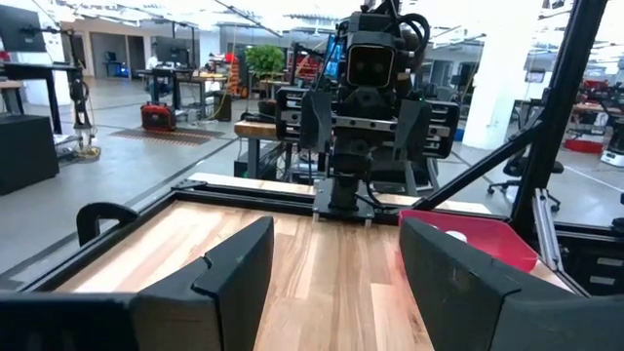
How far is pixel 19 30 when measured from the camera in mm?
3172

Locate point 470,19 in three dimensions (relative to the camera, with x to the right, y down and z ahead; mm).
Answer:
(2167, -2206, 4339)

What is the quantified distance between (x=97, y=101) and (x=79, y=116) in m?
1.32

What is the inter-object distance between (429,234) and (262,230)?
0.05 metres

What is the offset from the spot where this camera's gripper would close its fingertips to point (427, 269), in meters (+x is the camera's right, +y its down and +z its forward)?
(0.021, 0.006, -0.022)

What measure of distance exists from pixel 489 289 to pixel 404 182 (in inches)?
22.29

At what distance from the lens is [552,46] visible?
14.927 feet

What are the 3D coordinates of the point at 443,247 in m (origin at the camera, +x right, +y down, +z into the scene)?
(0.033, 0.018, 0.081)

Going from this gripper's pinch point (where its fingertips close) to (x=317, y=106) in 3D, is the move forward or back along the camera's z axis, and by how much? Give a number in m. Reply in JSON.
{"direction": "forward", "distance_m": 0.200}

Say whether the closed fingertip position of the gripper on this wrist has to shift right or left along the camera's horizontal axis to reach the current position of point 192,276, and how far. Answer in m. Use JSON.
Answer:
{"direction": "left", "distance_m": 0.035}

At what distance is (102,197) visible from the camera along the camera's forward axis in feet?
8.67

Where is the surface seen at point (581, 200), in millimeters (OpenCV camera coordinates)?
(2829, 237, 3304)

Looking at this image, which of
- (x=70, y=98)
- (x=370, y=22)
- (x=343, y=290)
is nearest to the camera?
(x=370, y=22)

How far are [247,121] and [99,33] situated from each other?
15.340ft

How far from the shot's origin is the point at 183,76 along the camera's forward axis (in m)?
4.88

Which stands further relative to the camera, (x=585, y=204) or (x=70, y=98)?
(x=70, y=98)

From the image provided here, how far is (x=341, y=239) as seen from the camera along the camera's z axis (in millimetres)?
595

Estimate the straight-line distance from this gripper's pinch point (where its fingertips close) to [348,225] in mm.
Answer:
551

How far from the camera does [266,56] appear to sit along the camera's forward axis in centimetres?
182.6

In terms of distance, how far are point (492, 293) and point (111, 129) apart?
596.0 cm

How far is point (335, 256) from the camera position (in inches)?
21.17

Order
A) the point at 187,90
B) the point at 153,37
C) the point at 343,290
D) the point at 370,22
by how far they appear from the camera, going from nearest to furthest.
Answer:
the point at 370,22, the point at 343,290, the point at 153,37, the point at 187,90

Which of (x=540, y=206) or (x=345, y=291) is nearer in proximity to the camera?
(x=345, y=291)

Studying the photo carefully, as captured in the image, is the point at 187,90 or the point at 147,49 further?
the point at 187,90

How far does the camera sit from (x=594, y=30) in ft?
1.72

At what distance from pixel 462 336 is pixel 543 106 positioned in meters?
0.66

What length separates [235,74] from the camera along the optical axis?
479.8 centimetres
